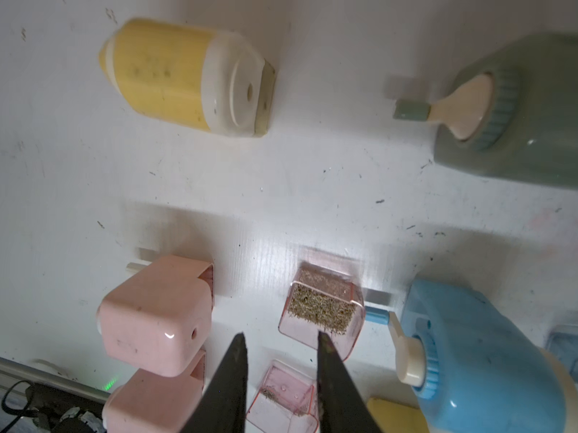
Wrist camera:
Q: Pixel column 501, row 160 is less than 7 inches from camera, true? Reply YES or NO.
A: YES
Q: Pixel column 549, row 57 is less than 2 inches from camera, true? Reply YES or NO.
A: NO
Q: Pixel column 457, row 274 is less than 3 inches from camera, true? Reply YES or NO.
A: NO
